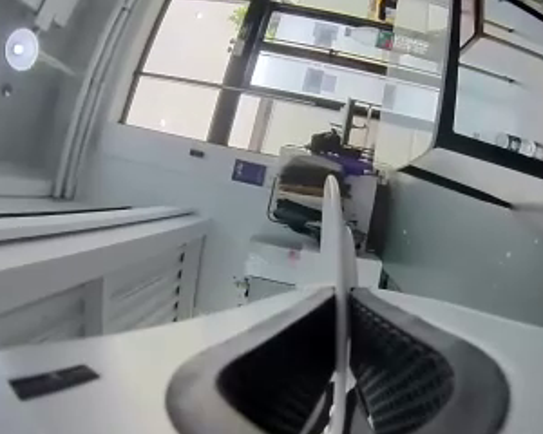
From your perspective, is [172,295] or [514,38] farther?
[172,295]

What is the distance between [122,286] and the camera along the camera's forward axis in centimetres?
276.7

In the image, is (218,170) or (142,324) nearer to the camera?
(142,324)

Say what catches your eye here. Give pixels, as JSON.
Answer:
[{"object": "plate", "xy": [341, 295]}]

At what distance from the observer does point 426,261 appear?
1914 millimetres

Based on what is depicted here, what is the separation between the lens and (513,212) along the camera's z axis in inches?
37.64

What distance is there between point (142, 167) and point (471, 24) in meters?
4.36

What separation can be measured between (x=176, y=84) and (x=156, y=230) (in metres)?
2.68

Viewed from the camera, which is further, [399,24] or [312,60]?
[312,60]

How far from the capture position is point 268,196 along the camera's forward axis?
148.11 inches

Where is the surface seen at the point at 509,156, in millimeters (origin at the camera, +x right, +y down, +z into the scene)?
(515, -112, 440)

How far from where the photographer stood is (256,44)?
12.627ft

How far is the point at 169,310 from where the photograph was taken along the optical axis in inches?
152.90

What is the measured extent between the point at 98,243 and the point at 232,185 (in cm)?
210.5

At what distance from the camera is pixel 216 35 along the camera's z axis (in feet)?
13.02

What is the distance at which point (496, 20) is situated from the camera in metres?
0.99

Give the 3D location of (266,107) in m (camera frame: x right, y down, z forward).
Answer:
(-0.115, -1.648, 3.962)

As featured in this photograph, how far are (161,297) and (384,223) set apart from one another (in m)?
3.02
